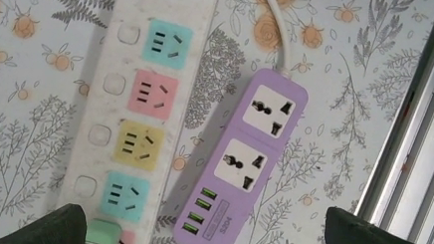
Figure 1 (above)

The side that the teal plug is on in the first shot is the left.
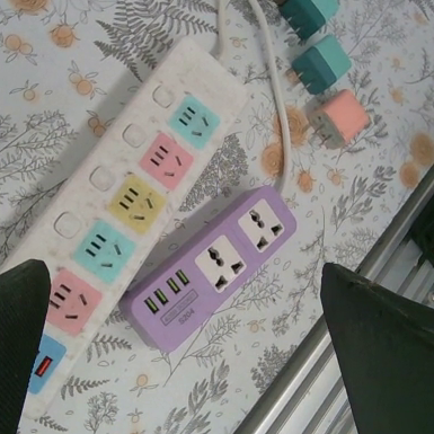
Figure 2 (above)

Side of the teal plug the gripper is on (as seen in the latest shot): left
